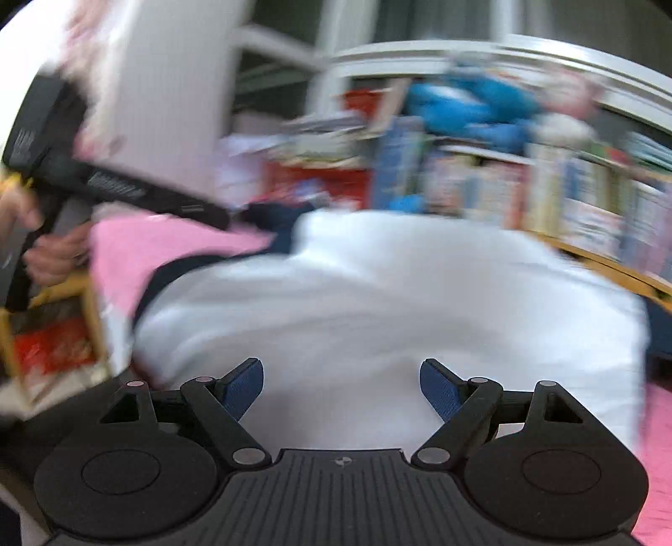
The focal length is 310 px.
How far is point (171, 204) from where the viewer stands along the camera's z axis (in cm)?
15.1

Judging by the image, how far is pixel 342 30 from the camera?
865 millimetres

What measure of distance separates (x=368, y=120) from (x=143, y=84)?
58.4 cm

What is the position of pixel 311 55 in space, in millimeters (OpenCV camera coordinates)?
(-103, -791, 855)

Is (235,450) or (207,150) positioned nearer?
(235,450)

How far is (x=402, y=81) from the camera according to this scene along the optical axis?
63.3 centimetres

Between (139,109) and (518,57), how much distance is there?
0.973 meters

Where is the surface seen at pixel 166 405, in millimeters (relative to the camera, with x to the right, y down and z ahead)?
(-49, 32, 75)

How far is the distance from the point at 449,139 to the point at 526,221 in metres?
0.253

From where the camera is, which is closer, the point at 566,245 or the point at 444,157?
the point at 566,245

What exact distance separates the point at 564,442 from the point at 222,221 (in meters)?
0.190

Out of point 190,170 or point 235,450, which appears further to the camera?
point 190,170

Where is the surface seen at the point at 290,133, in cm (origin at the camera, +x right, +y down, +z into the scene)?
(-16.0, -48.1, 88.9)

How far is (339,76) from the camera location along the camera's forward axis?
3.109 feet

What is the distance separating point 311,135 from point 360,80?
0.382 metres

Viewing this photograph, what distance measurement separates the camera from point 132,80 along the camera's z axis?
0.510 m

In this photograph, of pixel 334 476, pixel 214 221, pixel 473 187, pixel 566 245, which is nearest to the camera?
pixel 334 476

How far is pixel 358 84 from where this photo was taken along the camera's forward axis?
3.056ft

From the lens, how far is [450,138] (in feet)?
2.082

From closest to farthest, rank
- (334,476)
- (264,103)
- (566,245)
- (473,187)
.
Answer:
(334,476) < (566,245) < (473,187) < (264,103)

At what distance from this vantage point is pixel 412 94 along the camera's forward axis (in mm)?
647

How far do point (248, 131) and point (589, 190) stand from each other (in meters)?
0.900

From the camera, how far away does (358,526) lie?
0.040 meters
